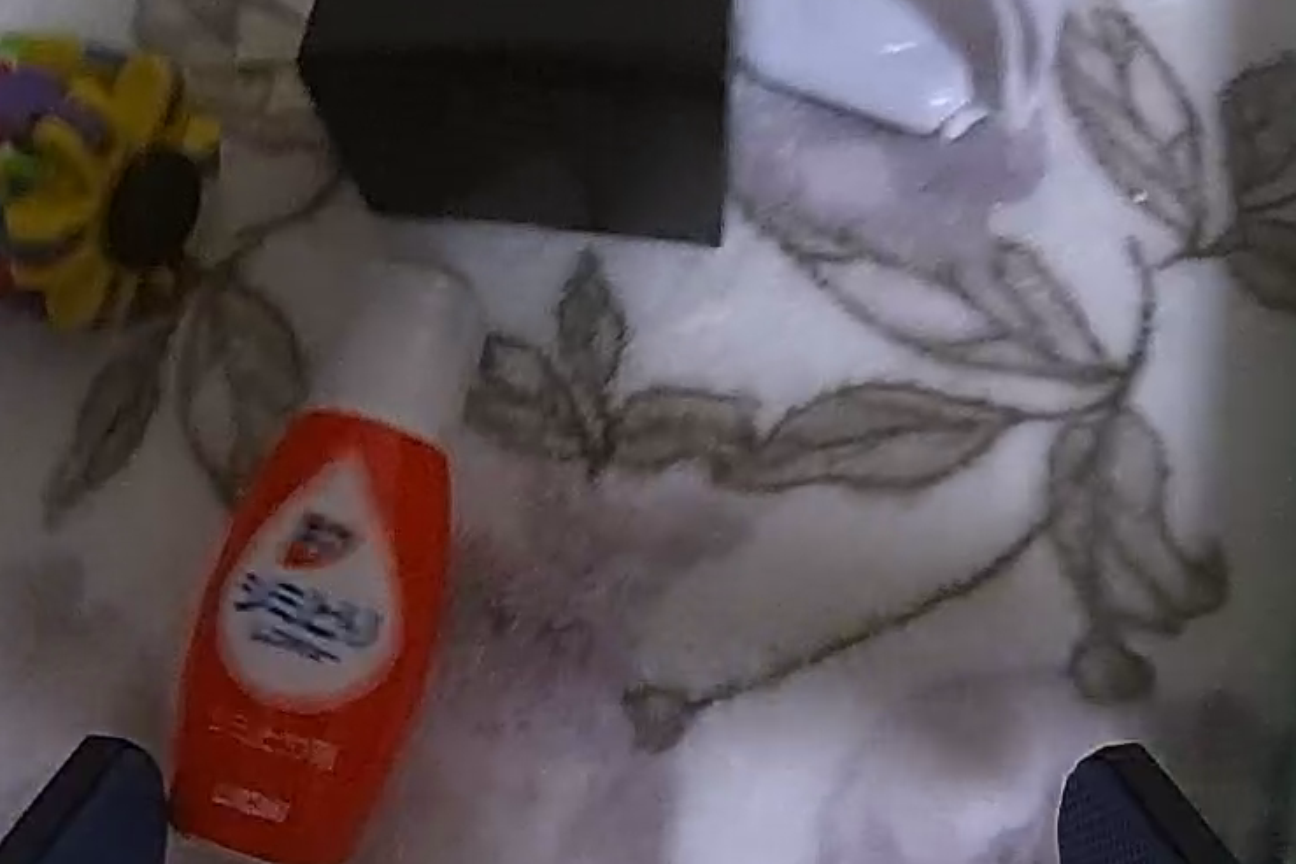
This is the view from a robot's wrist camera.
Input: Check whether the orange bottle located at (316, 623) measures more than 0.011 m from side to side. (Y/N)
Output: Y
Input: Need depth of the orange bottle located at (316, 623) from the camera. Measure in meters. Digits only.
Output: 0.114
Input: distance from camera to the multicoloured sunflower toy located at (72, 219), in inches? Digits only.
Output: 4.7
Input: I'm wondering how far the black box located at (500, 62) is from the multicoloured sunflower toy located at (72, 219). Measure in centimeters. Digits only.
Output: 5.7
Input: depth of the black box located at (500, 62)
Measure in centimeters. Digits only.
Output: 11.3
